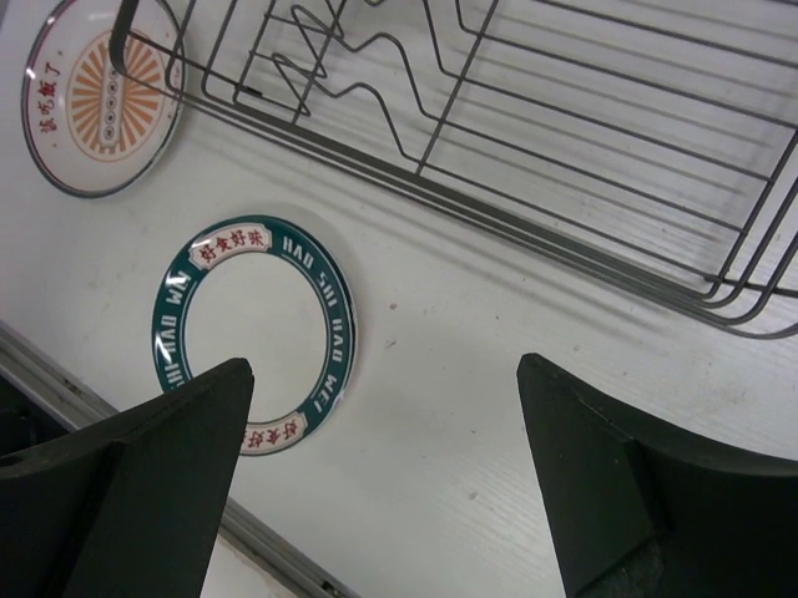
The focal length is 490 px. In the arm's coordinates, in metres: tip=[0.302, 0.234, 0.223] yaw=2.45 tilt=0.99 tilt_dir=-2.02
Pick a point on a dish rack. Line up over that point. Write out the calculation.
Dish rack: at (614, 136)
Where the gripper would land: (492, 350)
Offset right in the image ≈ 0.081 m
Offset up in the image ≈ 0.136 m
Image right, in the arm's axes = (cos(yaw), sin(yaw)) = (cos(2.45), sin(2.45)) = (-0.770, 0.638)
Image up, in the arm's axes = (-sin(yaw), cos(yaw)) = (-0.638, -0.770)
Move = offset right × image right + offset up × image up = 0.081 × (-0.770, 0.638) + 0.136 × (-0.638, -0.770) = (-0.149, -0.053) m
Target = tip + move = (0.302, 0.234) + (-0.149, -0.053) = (0.153, 0.181) m
Length of the move = √((-0.149)² + (-0.053)²) = 0.158 m
Already lined up (within 0.02 m)? 0.158 ≥ 0.02, so no
